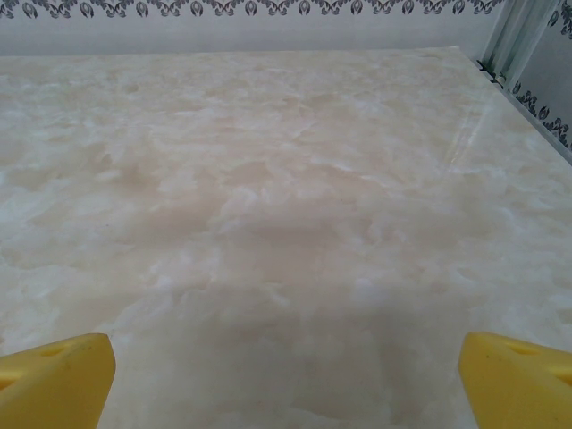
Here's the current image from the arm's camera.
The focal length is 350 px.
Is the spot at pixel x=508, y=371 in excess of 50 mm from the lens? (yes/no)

yes

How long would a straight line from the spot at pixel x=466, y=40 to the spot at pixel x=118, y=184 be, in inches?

About 17.1 in, straight-line.

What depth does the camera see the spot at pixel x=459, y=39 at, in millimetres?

About 430 mm.

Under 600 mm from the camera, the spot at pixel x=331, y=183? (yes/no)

yes

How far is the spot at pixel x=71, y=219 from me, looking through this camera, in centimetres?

About 23.0 cm.

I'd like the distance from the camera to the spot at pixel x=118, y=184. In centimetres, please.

The depth is 25.4 cm.

